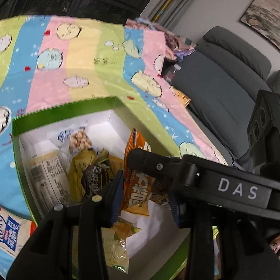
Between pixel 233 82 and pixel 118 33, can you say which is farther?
pixel 233 82

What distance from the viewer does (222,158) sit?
18.26 inches

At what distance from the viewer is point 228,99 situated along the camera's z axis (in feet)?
1.827

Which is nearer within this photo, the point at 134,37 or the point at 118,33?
the point at 118,33

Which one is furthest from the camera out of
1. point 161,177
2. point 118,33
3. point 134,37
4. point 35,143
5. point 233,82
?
point 233,82

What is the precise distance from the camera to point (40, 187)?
131mm

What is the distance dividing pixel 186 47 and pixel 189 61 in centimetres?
9.5

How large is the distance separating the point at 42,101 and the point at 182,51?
2.321 ft

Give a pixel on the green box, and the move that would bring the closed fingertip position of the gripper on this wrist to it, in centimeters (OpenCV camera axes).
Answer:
[65, 107], offset (-12.7, -8.7, 5.4)

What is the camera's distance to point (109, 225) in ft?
0.203

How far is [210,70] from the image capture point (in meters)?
0.609

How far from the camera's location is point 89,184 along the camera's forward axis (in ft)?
0.476

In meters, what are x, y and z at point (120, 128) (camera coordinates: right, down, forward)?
(-0.039, -0.023, 0.266)

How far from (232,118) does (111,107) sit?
590mm

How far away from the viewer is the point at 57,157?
166mm

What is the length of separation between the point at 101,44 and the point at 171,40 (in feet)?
1.208

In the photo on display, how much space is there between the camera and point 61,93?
11.19 inches

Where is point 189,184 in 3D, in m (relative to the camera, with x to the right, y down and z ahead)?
(0.022, 0.020, 0.054)
